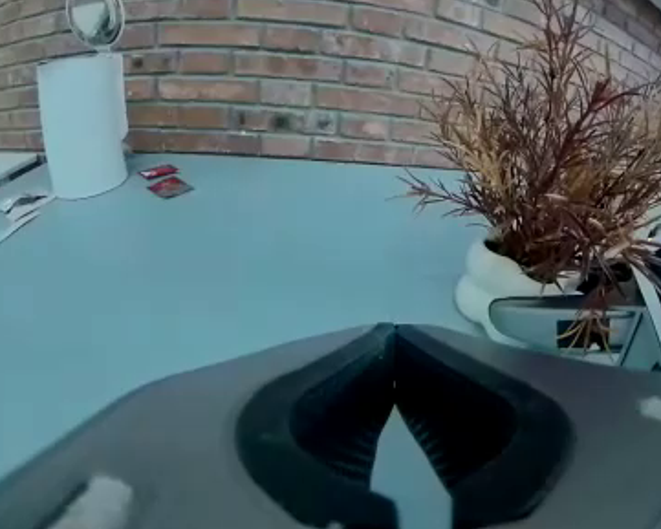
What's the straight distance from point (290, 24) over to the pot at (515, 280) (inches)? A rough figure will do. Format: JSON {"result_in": 23}
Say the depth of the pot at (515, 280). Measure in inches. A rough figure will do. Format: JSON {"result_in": 8}
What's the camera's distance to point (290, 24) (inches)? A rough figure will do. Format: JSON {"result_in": 17}
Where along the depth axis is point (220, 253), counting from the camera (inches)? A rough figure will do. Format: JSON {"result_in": 12}
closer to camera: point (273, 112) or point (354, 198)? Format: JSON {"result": "point (354, 198)"}
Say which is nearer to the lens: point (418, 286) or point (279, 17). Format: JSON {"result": "point (418, 286)"}
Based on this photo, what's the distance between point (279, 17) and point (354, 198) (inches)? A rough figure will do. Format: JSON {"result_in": 16}
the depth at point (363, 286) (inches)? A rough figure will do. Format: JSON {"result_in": 11}
